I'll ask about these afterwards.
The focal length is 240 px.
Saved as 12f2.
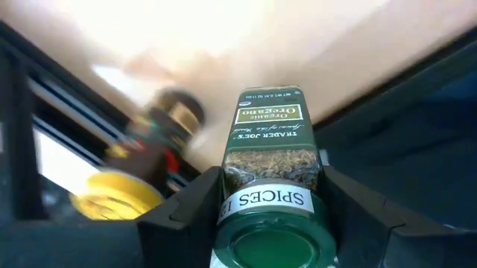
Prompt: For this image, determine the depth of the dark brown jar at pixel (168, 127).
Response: Depth: 6.9 inches.

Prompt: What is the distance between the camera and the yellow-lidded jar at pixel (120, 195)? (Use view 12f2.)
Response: I'd estimate 5.1 inches.

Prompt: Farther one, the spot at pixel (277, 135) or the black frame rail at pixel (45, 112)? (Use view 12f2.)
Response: The black frame rail at pixel (45, 112) is the more distant one.

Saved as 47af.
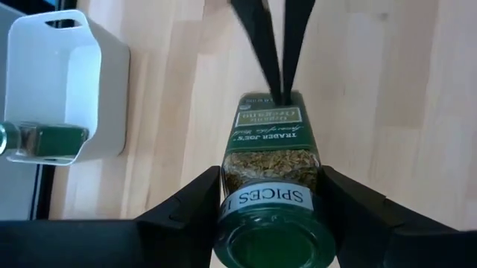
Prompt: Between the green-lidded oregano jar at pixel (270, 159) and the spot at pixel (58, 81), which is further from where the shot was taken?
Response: The more distant is the spot at pixel (58, 81).

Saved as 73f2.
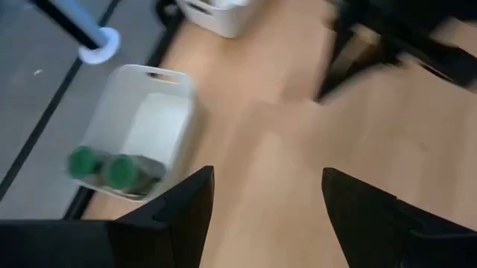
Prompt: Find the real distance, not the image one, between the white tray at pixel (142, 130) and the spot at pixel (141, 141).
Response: Somewhere around 0.9 inches.

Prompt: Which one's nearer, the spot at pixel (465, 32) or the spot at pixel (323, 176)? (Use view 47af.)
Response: I'd say the spot at pixel (323, 176).

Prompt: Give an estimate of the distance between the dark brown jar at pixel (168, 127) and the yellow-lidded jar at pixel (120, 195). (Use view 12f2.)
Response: ~2.4 inches

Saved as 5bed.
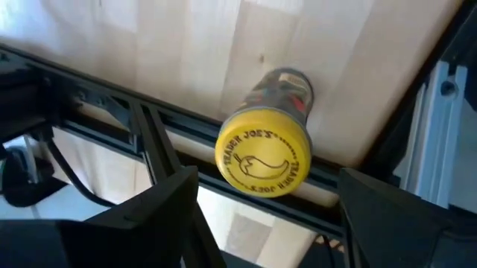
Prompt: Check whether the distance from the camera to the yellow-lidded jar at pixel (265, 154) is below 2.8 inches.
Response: No

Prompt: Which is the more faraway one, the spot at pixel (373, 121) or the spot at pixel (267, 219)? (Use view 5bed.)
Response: Probably the spot at pixel (267, 219).

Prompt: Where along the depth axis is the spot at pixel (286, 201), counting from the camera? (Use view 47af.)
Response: About 3.1 inches.

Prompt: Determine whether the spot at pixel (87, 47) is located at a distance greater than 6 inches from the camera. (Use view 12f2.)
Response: Yes

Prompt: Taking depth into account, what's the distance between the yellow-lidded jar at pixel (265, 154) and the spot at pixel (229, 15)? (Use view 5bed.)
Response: Looks like 5.4 inches.

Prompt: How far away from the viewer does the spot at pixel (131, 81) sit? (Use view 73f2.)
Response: Maybe 15.8 inches.

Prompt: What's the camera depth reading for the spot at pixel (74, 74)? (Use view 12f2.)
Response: It's about 8.6 inches away.

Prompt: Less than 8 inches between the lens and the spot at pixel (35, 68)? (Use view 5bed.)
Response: No

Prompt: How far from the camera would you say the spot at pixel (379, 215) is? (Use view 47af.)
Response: Depth: 2.5 inches.

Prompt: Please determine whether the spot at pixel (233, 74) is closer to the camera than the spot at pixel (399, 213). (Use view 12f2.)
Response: No

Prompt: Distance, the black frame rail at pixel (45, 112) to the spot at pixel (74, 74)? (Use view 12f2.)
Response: About 1.8 inches apart.

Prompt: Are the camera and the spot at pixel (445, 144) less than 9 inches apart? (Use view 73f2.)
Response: No

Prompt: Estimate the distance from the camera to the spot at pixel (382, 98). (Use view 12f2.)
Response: I'd say 7.4 inches.

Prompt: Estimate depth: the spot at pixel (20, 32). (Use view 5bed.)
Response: I'd say 10.3 inches.

